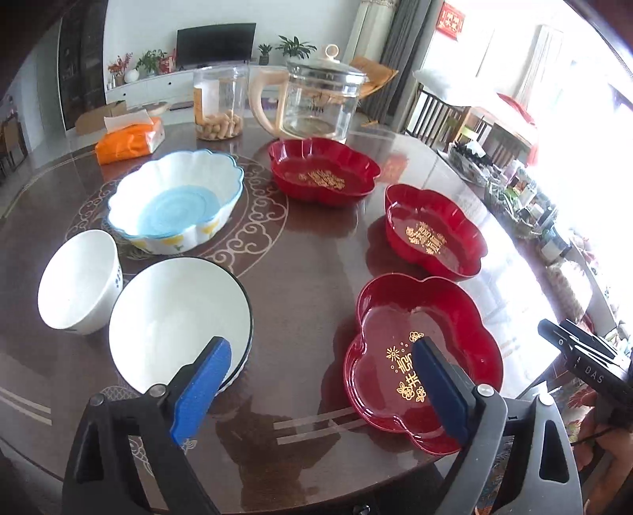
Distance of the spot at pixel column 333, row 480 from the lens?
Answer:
14.4 cm
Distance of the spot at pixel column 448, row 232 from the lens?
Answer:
35.2 cm
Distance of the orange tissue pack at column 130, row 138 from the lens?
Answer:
31.2 cm
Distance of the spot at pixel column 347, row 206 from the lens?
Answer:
34.4 cm
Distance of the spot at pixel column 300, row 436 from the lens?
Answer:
16.4 cm
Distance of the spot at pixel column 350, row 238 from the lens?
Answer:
30.5 cm
